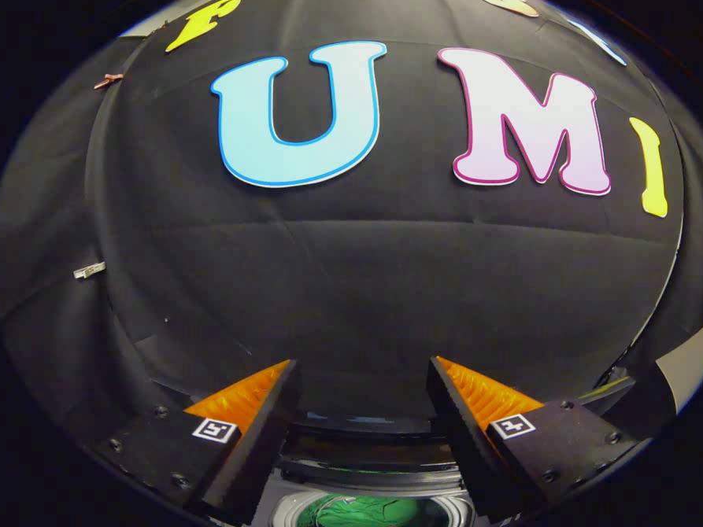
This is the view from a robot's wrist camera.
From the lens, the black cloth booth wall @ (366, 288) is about 0.44 metres away.
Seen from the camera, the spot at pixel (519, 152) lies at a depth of 0.31 metres.
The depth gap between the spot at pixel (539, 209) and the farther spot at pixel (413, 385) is 0.18 metres.
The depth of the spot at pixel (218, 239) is 0.45 metres.
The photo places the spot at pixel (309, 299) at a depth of 0.46 metres.
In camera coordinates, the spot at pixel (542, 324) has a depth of 0.41 metres.
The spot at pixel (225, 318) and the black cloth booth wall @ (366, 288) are 0.33 metres apart.
